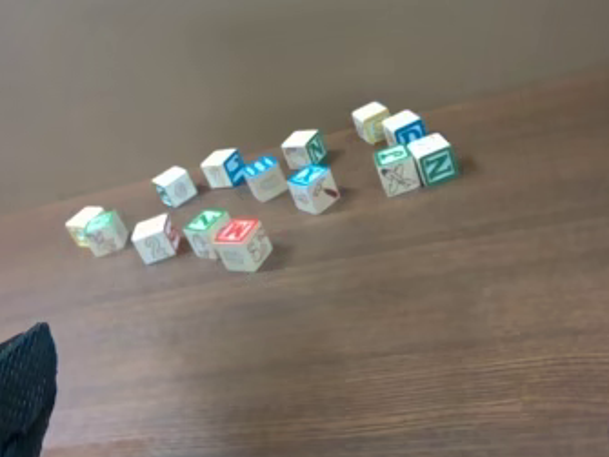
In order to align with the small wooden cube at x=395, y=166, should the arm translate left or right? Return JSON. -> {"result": "right"}
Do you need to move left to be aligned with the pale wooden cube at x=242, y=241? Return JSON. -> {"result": true}
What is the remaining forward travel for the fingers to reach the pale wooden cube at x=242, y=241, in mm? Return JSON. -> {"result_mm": 311}
